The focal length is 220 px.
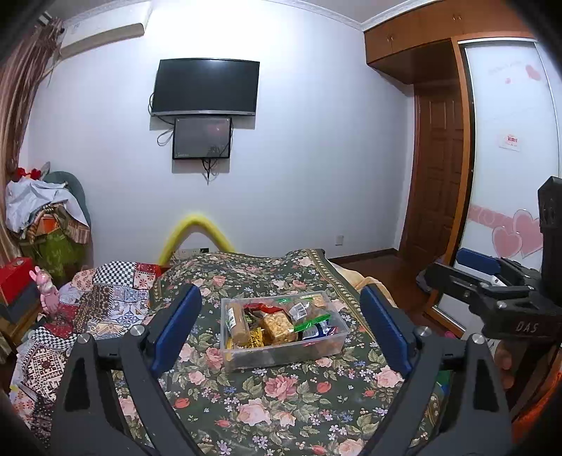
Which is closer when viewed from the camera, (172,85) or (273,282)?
(273,282)

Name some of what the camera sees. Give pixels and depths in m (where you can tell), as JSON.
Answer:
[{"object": "wall-mounted television", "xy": [206, 86], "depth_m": 1.162}, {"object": "pink bunny toy", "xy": [47, 293]}, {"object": "patchwork quilt", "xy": [105, 302], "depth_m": 0.657}]

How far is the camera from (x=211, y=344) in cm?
41.3

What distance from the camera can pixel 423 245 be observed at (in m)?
1.903

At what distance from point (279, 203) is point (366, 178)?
903 mm

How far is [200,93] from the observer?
1.164 m

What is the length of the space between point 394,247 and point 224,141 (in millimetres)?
2153

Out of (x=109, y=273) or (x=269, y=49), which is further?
(x=269, y=49)

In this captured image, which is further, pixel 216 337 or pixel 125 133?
pixel 125 133

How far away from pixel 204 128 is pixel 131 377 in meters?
1.458

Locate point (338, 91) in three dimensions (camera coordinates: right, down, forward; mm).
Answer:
(485, -1169, 1548)

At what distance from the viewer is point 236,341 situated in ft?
1.159

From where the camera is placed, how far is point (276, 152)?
1548mm

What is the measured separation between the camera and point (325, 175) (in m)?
1.744

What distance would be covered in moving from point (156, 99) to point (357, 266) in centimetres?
223.9

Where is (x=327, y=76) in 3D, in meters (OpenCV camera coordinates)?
(0.384, -1.267, 1.478)

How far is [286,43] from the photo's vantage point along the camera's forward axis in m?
1.269

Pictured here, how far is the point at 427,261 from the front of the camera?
1.842 metres
